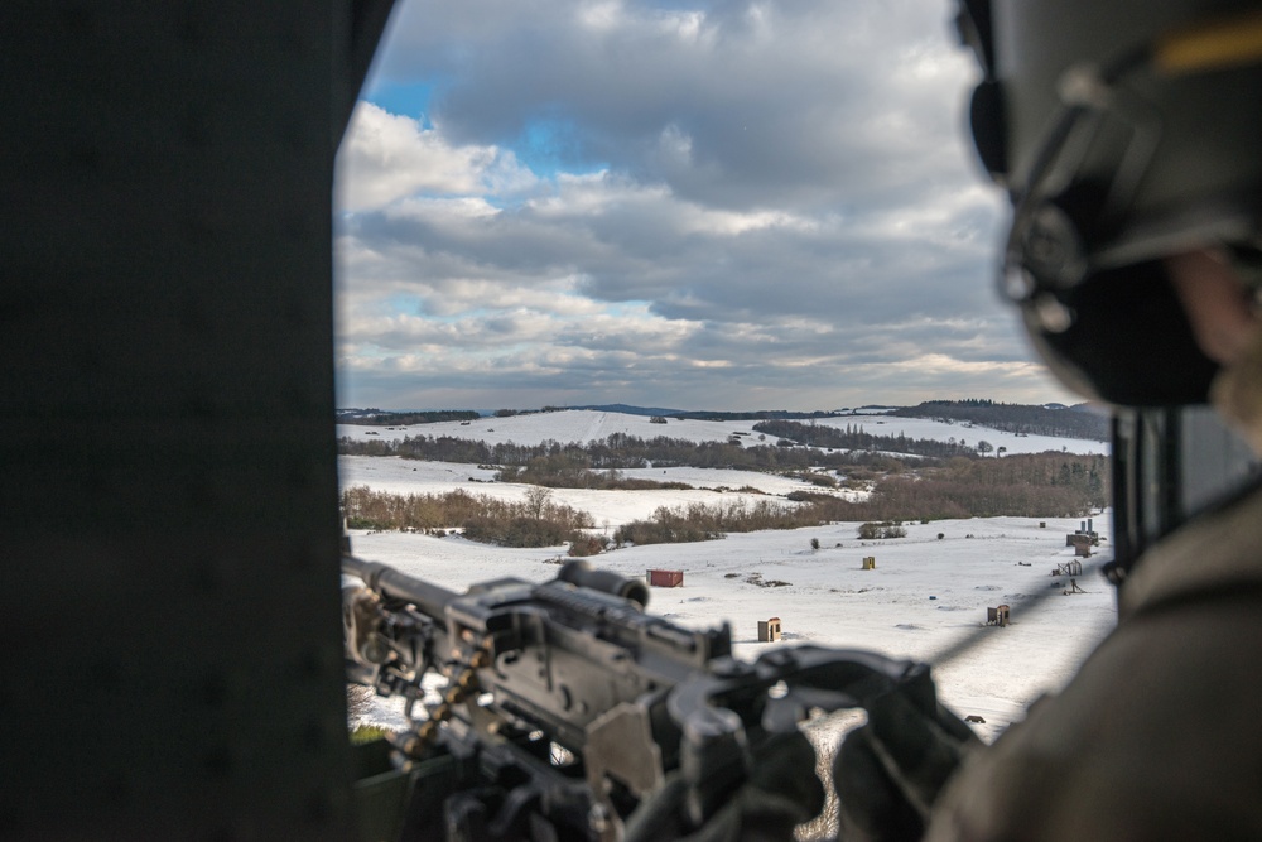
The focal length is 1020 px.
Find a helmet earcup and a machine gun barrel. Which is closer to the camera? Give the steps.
Helmet earcup: at (1126, 341), depth ~ 56.5 cm
Machine gun barrel: at (400, 585), depth ~ 125.2 cm
Depths: 56.5 < 125.2
Closer to the camera: helmet earcup
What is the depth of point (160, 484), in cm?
45.1
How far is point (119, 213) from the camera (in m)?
0.442
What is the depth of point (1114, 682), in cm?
35.6
